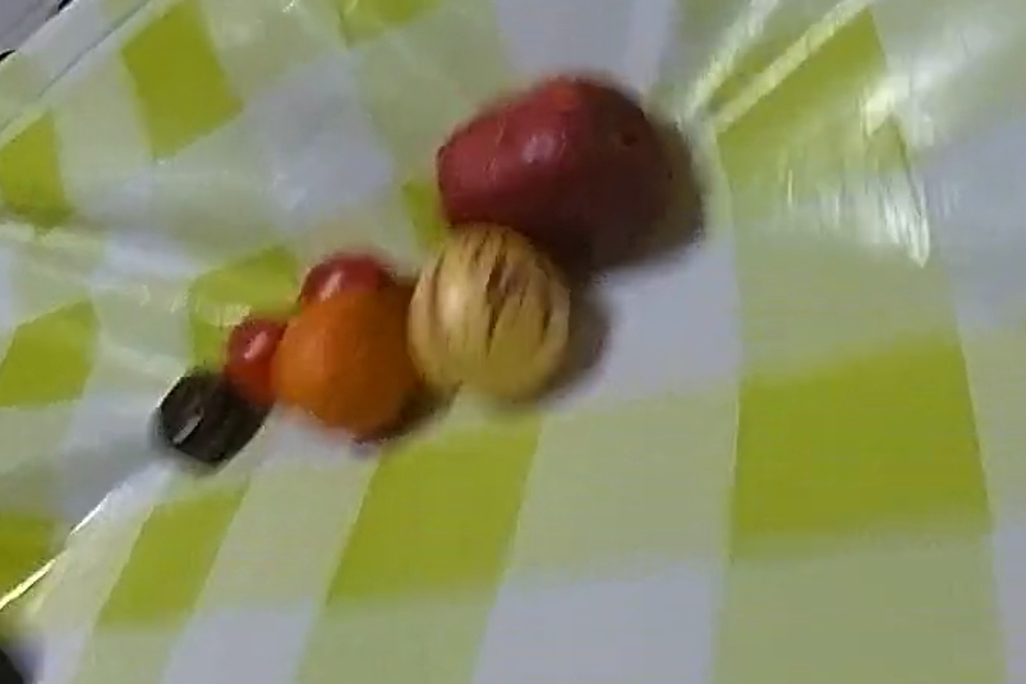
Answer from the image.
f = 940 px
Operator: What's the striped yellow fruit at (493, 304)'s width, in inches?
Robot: 1.8 in
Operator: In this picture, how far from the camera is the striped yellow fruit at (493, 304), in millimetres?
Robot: 241 mm
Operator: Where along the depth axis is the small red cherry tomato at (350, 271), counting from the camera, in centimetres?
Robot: 29.6 cm
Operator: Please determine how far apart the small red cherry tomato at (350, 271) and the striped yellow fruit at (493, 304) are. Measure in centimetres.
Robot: 8.3 cm
